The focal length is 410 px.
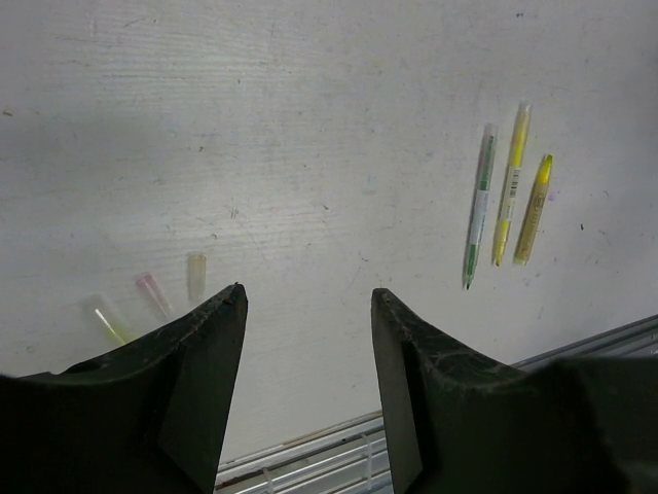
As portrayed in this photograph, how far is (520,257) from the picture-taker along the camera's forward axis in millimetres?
400

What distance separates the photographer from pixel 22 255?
219mm

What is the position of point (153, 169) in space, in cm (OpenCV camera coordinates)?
(-9.8, -4.8, 23.5)

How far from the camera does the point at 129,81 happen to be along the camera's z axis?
0.216 meters

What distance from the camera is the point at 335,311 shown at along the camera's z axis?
1.060 ft

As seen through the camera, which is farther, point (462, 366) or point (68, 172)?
point (68, 172)

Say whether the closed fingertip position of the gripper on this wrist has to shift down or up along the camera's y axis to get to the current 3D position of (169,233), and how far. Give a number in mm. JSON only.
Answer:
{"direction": "up", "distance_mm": 28}

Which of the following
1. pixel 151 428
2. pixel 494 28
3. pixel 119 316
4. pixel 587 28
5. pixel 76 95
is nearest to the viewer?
pixel 151 428

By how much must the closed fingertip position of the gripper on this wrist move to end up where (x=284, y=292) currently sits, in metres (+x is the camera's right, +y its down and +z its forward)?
(-0.022, 0.014, 0.148)

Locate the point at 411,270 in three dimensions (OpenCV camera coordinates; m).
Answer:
(0.077, 0.016, 0.345)

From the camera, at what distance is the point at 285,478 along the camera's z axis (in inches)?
14.15

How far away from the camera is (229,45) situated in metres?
0.232

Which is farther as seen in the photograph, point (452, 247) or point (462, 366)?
point (452, 247)

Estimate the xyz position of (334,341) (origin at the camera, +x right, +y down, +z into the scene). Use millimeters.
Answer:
(11, 74, 332)

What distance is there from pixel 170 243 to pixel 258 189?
0.214 ft

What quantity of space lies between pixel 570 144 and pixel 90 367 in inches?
17.14

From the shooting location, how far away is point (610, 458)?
3.0cm

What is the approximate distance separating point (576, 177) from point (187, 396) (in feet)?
1.435

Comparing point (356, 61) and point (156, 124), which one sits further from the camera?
point (356, 61)

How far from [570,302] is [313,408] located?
0.329 m

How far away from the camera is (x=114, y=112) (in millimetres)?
218

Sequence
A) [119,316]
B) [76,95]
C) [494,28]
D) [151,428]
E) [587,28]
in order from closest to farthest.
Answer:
[151,428], [76,95], [119,316], [494,28], [587,28]

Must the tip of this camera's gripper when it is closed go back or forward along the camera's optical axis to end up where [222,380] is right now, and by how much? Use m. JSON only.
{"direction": "back", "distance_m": 0.031}

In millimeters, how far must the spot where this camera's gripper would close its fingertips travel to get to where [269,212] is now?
135

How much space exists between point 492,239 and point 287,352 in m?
0.217

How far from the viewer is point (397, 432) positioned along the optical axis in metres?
0.096

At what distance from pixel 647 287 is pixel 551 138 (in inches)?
12.55
